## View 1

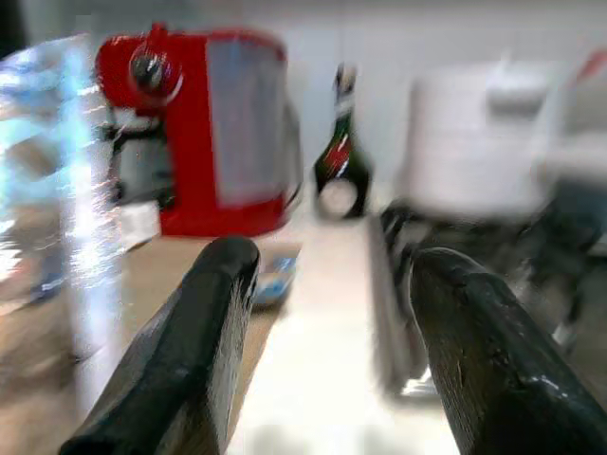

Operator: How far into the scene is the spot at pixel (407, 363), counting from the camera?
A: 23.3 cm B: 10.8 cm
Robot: A
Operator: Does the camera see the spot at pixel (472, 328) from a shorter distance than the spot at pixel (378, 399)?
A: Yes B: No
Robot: A
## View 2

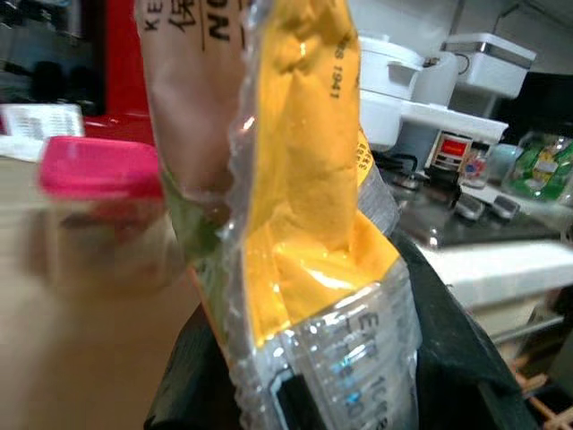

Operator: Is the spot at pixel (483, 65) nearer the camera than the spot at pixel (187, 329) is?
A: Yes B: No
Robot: B
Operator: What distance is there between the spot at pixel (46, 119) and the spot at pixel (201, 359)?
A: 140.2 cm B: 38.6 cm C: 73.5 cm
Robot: B
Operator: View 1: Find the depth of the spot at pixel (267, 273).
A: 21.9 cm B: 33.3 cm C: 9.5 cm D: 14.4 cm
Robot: B
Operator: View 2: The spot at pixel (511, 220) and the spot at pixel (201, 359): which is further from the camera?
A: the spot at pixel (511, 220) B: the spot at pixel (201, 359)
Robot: A
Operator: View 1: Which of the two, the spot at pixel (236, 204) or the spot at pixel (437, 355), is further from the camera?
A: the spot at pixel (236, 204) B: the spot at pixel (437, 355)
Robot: A
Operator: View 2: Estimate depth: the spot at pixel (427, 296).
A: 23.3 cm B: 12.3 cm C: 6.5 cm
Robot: C
